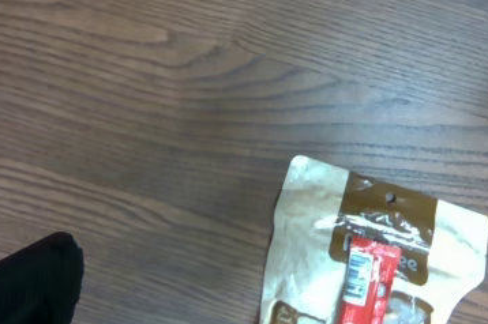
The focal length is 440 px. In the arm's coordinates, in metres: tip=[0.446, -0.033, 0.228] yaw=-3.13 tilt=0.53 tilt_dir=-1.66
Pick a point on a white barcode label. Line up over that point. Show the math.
White barcode label: pixel (359, 267)
Spot straight below the gripper: (291, 171)
Error right in the picture ~ 0.047 m
Error up in the picture ~ -0.065 m
Picture right, in the arm's axes = (cos(yaw), sin(yaw)) = (cos(-3.13), sin(-3.13)) = (-1.000, -0.012)
Picture up, in the arm's axes = (-sin(yaw), cos(yaw)) = (0.012, -1.000)
Move = error right * picture right + error up * picture up = 0.047 * (-1.000, -0.012) + (-0.065) * (0.012, -1.000) = (-0.048, 0.064) m
Target = tip + move = (0.446, -0.033) + (-0.048, 0.064) = (0.398, 0.031) m
Length of the move = sqrt((-0.048)**2 + 0.064**2) = 0.080 m
Lined up already (within 0.02 m)? 0.080 >= 0.02, so no
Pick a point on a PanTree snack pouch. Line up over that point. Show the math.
PanTree snack pouch: pixel (338, 206)
Spot straight below the gripper: (291, 171)
Error right in the picture ~ 0.035 m
Error up in the picture ~ -0.025 m
Picture right, in the arm's axes = (cos(yaw), sin(yaw)) = (cos(-3.13), sin(-3.13)) = (-1.000, -0.012)
Picture up, in the arm's axes = (-sin(yaw), cos(yaw)) = (0.012, -1.000)
Move = error right * picture right + error up * picture up = 0.035 * (-1.000, -0.012) + (-0.025) * (0.012, -1.000) = (-0.035, 0.025) m
Target = tip + move = (0.446, -0.033) + (-0.035, 0.025) = (0.411, -0.008) m
Length of the move = sqrt((-0.035)**2 + 0.025**2) = 0.043 m
Lined up already (within 0.02 m)? 0.043 >= 0.02, so no
